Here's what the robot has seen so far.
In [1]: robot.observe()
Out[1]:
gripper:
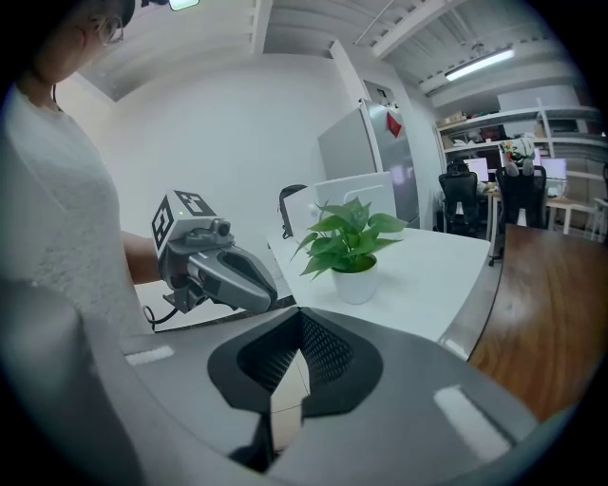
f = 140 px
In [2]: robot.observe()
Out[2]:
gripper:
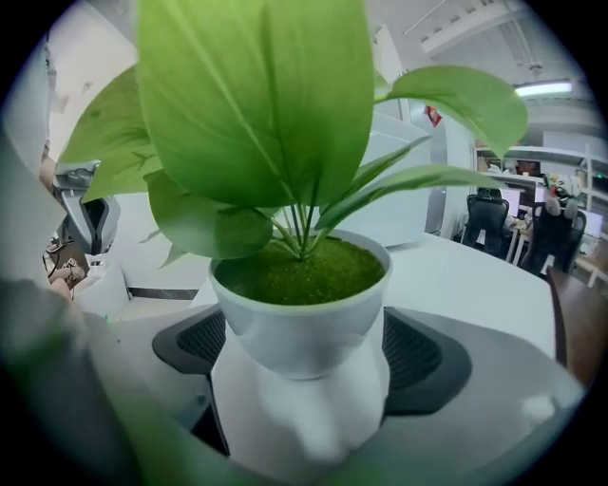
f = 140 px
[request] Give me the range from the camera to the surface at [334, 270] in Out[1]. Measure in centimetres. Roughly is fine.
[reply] About 27 cm
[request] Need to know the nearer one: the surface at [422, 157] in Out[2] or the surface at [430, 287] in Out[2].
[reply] The surface at [430, 287] in Out[2]
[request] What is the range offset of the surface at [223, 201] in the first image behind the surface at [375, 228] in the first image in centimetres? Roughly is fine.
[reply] About 84 cm
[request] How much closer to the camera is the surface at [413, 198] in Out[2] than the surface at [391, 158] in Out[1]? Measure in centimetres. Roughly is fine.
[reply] 53 cm
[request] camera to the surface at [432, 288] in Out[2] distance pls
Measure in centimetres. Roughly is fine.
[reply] About 14 cm
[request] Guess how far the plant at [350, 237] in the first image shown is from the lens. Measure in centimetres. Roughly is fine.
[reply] About 24 cm
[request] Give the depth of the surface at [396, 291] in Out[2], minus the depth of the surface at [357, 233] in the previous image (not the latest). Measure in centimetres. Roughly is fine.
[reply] -9 cm
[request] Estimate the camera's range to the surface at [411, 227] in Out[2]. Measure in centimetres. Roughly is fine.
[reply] About 26 cm
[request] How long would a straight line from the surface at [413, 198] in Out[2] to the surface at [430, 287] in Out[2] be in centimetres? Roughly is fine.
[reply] About 18 cm
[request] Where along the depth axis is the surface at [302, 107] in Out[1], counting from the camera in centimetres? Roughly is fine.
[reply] About 110 cm
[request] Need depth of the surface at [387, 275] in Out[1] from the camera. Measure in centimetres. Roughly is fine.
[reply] About 33 cm
